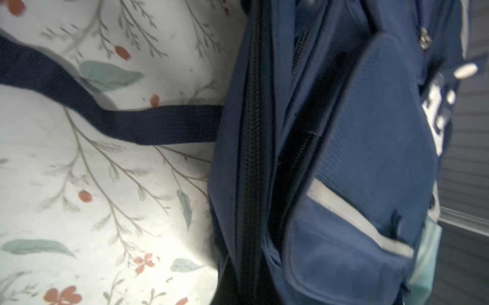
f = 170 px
Is the zip slider most distant from the left or right edge of the photo?
left
Which border of the frame, right or left, lies furthest from the zip slider?
left
